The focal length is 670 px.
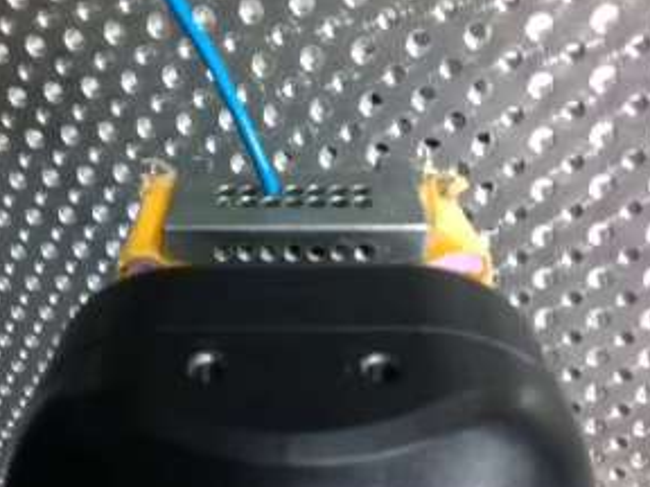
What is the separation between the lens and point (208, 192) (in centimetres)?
12.8

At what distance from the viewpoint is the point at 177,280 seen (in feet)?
0.297

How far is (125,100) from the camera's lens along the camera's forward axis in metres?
0.288

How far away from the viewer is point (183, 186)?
0.130 metres

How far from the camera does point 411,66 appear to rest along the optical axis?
25.3cm

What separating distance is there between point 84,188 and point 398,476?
28.4 cm

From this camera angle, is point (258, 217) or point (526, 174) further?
point (526, 174)

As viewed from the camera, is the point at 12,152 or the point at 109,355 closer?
the point at 109,355

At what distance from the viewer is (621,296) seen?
285 mm

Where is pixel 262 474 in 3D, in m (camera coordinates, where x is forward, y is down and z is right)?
(0.066, 0.023, -0.006)

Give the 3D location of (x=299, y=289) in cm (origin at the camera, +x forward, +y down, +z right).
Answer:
(9.0, 0.6, -0.3)

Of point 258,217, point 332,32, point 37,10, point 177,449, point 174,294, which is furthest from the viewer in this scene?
point 37,10

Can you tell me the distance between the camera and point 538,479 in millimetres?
72

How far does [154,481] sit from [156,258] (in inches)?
2.32

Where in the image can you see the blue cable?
[226, 86]

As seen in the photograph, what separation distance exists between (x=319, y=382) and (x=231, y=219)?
52mm

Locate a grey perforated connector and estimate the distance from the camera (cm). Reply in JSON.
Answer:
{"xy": [292, 233], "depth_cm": 11.8}

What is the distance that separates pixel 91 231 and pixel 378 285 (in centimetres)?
27.6

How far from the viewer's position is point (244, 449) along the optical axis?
0.067m
